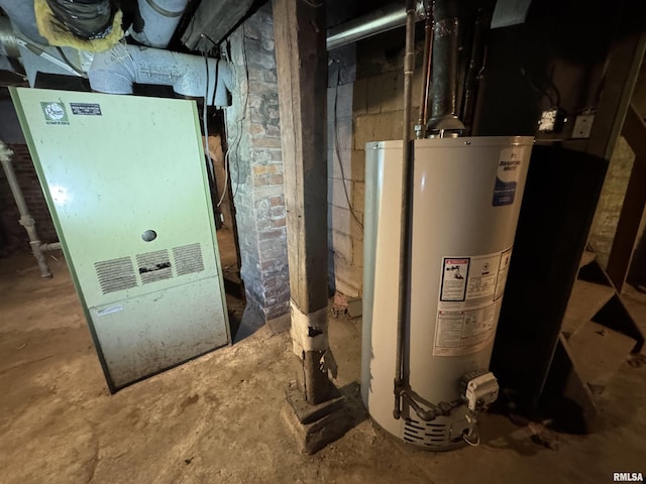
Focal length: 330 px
The real-world length of the green and white furnace comes to approximately 1.32 metres.
The estimated depth of the pipe elbow at x=112, y=72 from the camera is 1.62 metres.
The width across the pipe elbow at x=112, y=72 works out to 0.23 metres.
The actual length of the gas water heater at x=437, y=279 is close to 1.07 metres.
For the metal vent pipe at x=160, y=73, the width is 0.18 metres.
Looking at the metal vent pipe at x=160, y=73 and the gas water heater at x=437, y=279, what sits nearer the lens is the gas water heater.
Side to side, the width of the gas water heater at x=437, y=279 is about 0.48 metres.
